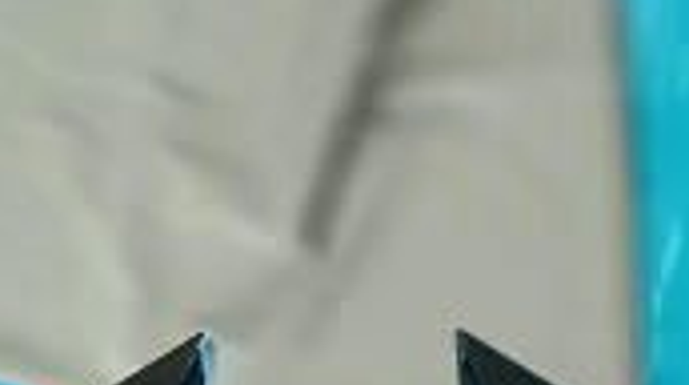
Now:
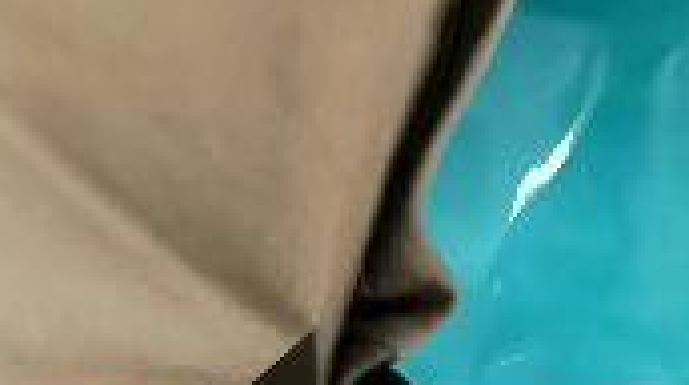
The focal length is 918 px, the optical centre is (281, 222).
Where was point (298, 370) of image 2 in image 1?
on the gripper
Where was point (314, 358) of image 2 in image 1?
on the gripper
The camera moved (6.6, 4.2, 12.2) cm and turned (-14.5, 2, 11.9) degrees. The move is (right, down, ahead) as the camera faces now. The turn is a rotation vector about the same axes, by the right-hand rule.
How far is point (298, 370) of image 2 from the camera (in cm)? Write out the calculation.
In image 1: it moves with the camera, so can't triangulate
Depth ≈ 14.7 cm
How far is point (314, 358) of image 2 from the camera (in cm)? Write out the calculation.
In image 1: it moves with the camera, so can't triangulate
Depth ≈ 15.4 cm
